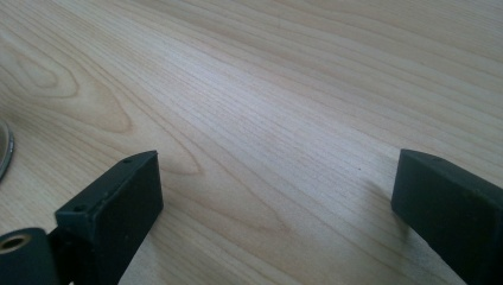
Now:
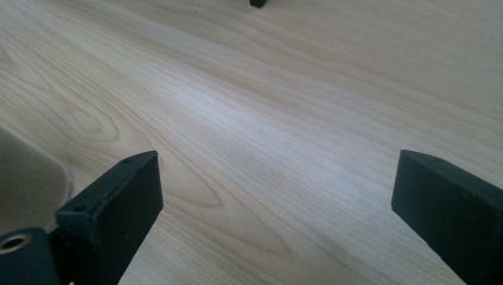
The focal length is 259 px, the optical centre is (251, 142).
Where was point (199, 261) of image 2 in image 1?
[171, 242]
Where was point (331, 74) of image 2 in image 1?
[338, 24]
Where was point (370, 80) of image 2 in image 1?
[385, 31]
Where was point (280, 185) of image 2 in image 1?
[276, 150]
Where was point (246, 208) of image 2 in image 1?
[232, 176]
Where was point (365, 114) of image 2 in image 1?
[381, 69]
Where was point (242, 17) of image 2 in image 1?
out of view
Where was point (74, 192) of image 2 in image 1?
[16, 159]
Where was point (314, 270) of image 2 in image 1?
[319, 253]
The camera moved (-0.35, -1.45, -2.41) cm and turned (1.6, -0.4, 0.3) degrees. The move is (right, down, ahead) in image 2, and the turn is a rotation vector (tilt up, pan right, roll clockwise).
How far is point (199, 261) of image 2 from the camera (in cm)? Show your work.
In image 1: (171, 242)
Lens distortion: small
Without the rotation = (171, 242) rotated by (-1.6, 0.4, -0.3) degrees = (173, 251)
Shift in x = 173 - 199 = -26 px
Pixels from centre = 173 - 251 = -78 px
Depth = (focal length × move right - pixels from centre × move ahead) / shift = (259 × (-0.35) - (-78) × (-2.41)) / (-26) = (-90.65 - 187.98) / (-26) = -278.63 / (-26) = 10.7 cm
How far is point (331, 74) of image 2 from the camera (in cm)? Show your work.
In image 1: (338, 24)
Lens distortion: small
Without the rotation = (338, 24) rotated by (-1.6, 0.4, -0.3) degrees = (338, 32)
Shift in y = 32 - 74 = -42 px
Pixels from centre = 32 - 142 = -110 px
Depth = (focal length × move down - pixels from centre × move ahead) / shift = (259 × (-1.45) - (-110) × (-2.41)) / (-42) = (-375.55 - 265.1) / (-42) = -640.65 / (-42) = 15.3 cm
